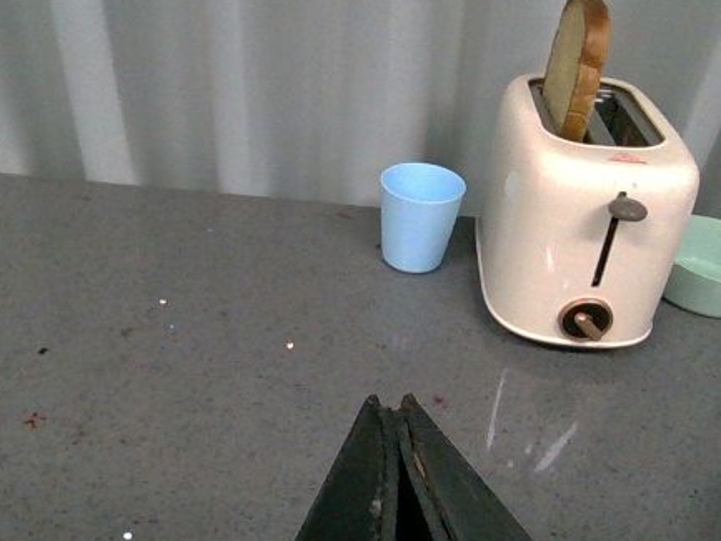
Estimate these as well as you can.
Prompt: Which is the closer of the two, the point at [358, 72] or the point at [633, 245]?
A. the point at [358, 72] B. the point at [633, 245]
Response: B. the point at [633, 245]

Prompt: In terms of distance from the camera, does the point at [475, 416] exceed the point at [640, 528]?
A. Yes B. No
Response: A. Yes

Prompt: Which is more close to camera, the point at [680, 195] or the point at [240, 540]?
A. the point at [240, 540] B. the point at [680, 195]
Response: A. the point at [240, 540]

